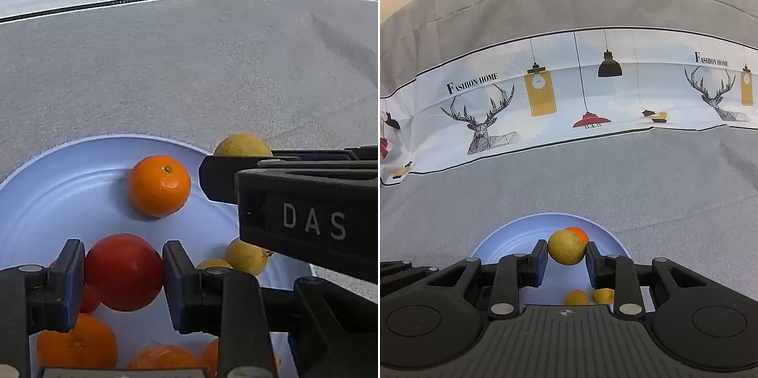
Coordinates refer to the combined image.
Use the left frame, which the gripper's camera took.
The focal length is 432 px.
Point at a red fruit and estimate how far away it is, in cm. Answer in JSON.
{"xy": [124, 272], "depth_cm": 14.0}
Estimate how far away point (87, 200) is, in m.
0.274
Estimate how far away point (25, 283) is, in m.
0.099
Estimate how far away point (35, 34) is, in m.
0.384
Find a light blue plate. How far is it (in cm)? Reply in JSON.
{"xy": [45, 206], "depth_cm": 26.1}
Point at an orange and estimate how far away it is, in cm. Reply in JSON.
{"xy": [159, 185], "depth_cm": 26.3}
